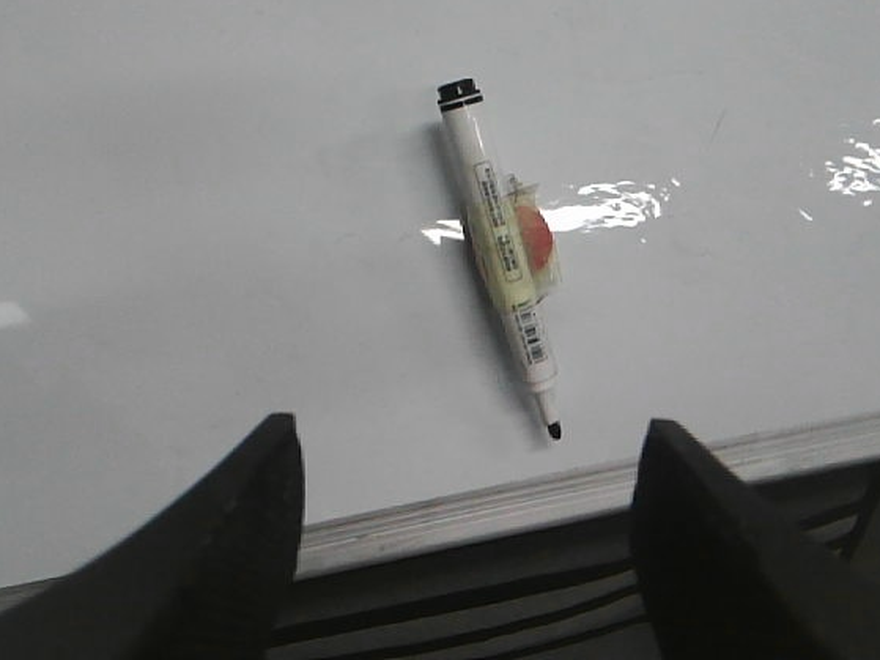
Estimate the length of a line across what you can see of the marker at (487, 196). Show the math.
True size ≈ 12.0 cm
Edges: (462, 81), (533, 401)
Size in the image = √((533 - 462)² + (401 - 81)²) = 328 px
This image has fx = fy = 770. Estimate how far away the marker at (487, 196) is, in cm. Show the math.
Depth = focal length × true size / size in the image = 770 × 12.0 / 328 = 28.2 cm
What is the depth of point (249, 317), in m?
0.29
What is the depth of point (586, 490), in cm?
30.9
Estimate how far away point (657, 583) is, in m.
0.10
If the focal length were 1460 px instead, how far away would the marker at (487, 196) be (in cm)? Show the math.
Depth = focal length × true size / size in the image = 1460 × 12.0 / 328 = 53.4 cm
